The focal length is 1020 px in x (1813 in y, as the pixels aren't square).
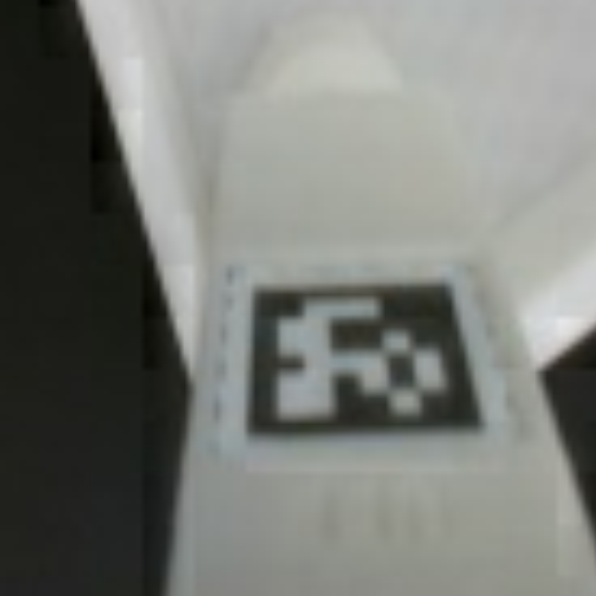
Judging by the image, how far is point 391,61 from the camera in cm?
18.3

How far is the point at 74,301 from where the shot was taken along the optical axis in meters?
0.189

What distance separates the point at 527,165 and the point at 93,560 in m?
0.092

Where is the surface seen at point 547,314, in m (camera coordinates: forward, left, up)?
(0.163, -0.040, -0.001)

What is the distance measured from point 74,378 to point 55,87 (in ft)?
0.102

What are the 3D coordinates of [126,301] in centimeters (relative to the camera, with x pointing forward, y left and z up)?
(18.9, 3.2, 0.0)

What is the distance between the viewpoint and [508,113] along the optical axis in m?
0.185

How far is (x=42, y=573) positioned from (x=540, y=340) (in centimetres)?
9.8

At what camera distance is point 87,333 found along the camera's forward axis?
19.0 cm

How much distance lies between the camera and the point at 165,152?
0.160m

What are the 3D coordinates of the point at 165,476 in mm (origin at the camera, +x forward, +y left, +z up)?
(195, 25, -19)

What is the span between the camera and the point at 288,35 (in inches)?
7.04

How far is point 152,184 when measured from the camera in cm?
15.9

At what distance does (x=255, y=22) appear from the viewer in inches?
7.13

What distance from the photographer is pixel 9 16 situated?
7.10 inches

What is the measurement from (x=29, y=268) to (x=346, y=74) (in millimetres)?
62

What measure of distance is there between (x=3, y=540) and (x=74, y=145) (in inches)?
1.80
